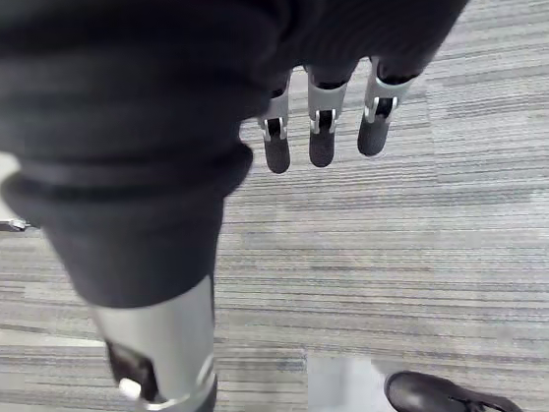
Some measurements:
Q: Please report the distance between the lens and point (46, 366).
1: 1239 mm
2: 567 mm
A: 2: 567 mm
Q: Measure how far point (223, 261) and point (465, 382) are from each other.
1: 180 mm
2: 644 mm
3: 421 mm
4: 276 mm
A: 3: 421 mm
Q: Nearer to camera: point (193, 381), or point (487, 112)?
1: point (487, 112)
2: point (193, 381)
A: 2: point (193, 381)
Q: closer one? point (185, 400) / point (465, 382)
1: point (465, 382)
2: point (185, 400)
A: 2: point (185, 400)
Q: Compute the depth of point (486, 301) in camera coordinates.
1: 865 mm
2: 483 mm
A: 2: 483 mm
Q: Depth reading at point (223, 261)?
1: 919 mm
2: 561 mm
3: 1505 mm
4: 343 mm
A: 2: 561 mm
